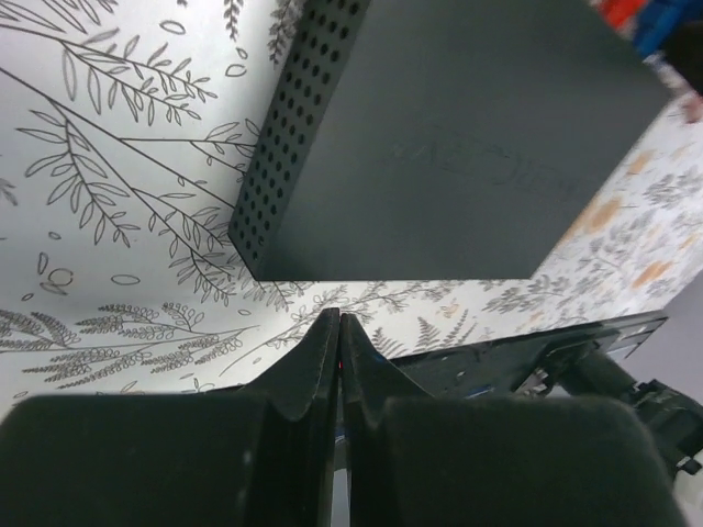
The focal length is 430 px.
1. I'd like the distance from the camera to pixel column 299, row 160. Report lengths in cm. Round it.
10 centimetres.
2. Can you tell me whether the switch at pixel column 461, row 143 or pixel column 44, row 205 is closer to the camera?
Pixel column 44, row 205.
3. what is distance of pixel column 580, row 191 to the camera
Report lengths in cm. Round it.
18 centimetres.
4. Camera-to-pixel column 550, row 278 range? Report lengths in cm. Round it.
31 centimetres.
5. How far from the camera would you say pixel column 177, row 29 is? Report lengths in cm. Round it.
9 centimetres.
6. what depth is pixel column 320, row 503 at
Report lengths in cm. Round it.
7 centimetres.
